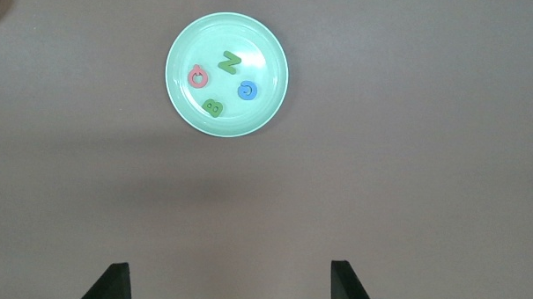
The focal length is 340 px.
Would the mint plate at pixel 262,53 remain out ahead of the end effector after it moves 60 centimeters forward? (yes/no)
No

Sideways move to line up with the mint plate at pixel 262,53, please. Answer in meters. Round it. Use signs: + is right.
0.03

